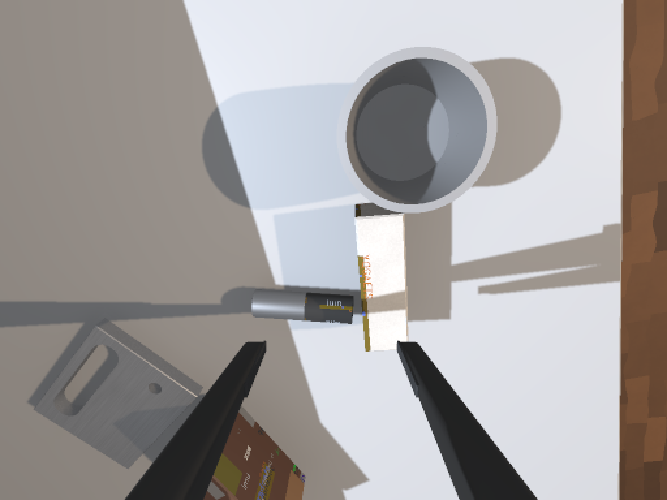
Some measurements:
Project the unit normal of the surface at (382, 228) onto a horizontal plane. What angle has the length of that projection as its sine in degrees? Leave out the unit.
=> 0
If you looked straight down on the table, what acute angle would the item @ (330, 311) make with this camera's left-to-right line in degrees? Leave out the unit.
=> 2
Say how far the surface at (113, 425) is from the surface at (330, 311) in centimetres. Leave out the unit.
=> 15.7
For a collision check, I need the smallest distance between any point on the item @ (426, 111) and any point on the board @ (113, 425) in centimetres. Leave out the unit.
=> 15.4
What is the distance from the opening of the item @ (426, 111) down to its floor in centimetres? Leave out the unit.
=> 3.5
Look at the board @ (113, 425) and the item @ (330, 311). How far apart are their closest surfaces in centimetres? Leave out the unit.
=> 6.5
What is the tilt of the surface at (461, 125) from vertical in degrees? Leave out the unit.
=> 7
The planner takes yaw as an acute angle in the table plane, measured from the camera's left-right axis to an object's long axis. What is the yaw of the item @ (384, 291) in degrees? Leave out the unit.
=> 84
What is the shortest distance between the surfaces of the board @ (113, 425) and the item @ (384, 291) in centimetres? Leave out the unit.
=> 10.6
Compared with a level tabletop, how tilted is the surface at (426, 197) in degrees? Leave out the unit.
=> 87
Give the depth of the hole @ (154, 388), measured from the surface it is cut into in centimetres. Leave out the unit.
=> 0.4
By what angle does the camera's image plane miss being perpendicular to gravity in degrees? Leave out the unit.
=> 19
